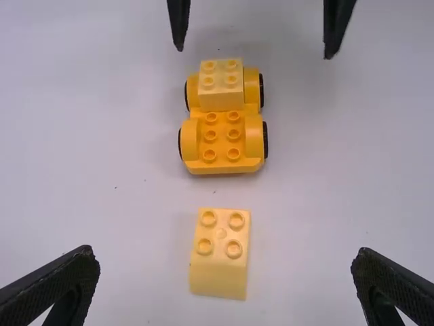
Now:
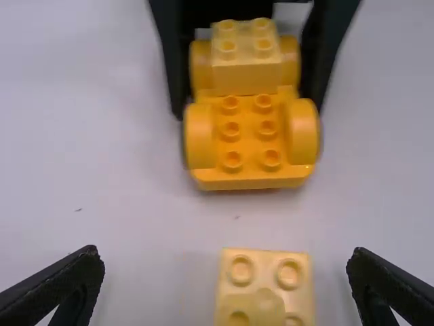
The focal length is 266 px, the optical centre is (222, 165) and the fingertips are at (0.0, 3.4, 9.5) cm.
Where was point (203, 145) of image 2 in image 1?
[190, 146]
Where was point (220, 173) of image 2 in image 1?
[202, 163]
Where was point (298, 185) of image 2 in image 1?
[254, 171]
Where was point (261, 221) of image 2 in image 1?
[229, 194]
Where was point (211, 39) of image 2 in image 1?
[199, 75]
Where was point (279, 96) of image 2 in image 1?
[244, 112]
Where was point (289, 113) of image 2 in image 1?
[245, 124]
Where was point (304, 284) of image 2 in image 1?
[245, 227]
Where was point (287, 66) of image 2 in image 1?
[250, 91]
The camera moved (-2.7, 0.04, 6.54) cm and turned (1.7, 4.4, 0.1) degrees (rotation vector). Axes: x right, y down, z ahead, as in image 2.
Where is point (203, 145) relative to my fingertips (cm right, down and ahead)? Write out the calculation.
Same point in image 1: (190, 146)
Lens distortion: small
Corrected for the turn = (190, 146) rotated by (-1.7, -4.4, -0.1) degrees = (169, 154)
Shift in x = 169 - 203 = -34 px
Pixels from centre = 169 - 222 = -53 px
Depth = (focal length · move right - pixels from centre · move ahead) / shift = (266 · (-2.7) - (-53) · 6.54) / (-34) = (-718.2 - (-346.62)) / (-34) = -371.58 / (-34) = 10.9 cm
Right of the camera = (x - centre x) · depth / focal length = (203 - 222) · 10.9 / 266 = -0.8 cm
Down from the camera = (y - centre y) · depth / focal length = (145 - 165) · 10.9 / 266 = -0.8 cm
From the fingertips = (right, down, depth) - fingertips = (-0.8, -0.8, 10.9) - (0.0, 3.4, 9.5) = (-0.8, -4.2, 1.4) cm
Between the fingers? no
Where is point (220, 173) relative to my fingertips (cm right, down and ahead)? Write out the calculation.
Same point in image 1: (202, 163)
Lens distortion: small
Corrected for the turn = (202, 163) rotated by (-1.7, -4.4, -0.1) degrees = (181, 171)
Shift in x = 181 - 220 = -39 px
Pixels from centre = 181 - 222 = -41 px
Depth = (focal length · move right - pixels from centre · move ahead) / shift = (266 · (-2.7) - (-41) · 6.54) / (-39) = (-718.2 - (-268.14)) / (-39) = -450.06 / (-39) = 11.5 cm
Right of the camera = (x - centre x) · depth / focal length = (220 - 222) · 11.5 / 266 = -0.1 cm
Down from the camera = (y - centre y) · depth / focal length = (173 - 165) · 11.5 / 266 = 0.3 cm
From the fingertips = (right, down, depth) - fingertips = (-0.1, 0.3, 11.5) - (0.0, 3.4, 9.5) = (-0.1, -3.1, 2.0) cm
Between the fingers? no
